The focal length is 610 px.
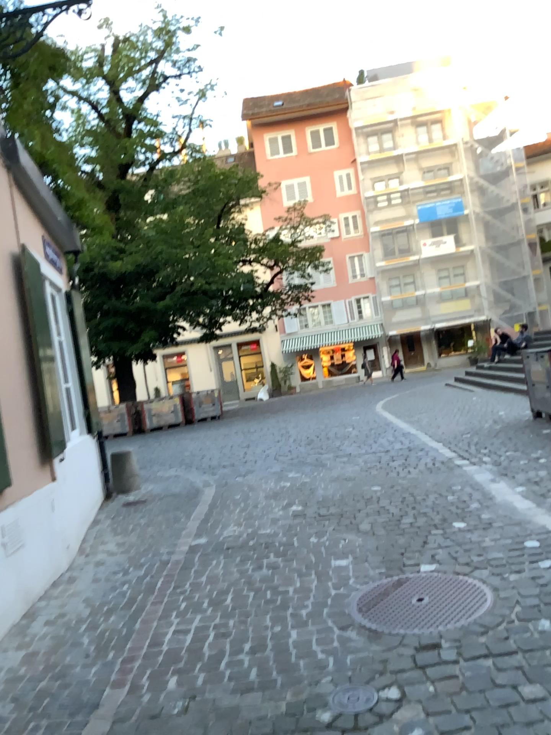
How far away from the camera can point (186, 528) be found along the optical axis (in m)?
4.89

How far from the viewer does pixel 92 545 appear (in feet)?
15.4

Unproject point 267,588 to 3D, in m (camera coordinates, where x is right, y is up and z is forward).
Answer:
(-0.04, -1.30, 3.46)

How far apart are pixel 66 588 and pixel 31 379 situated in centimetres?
143

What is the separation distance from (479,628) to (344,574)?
3.18ft

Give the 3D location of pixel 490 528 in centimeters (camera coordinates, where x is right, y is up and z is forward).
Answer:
(141, -110, 397)

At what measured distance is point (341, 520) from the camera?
4574mm

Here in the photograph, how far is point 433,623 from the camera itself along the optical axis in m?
2.80

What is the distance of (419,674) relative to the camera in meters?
2.40

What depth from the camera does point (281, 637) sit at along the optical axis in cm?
287

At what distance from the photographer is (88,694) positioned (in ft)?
8.56

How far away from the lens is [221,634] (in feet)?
9.82

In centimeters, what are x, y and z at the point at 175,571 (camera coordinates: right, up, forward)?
(-65, -138, 398)

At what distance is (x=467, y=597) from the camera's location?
9.86ft

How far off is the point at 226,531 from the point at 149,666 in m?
1.88
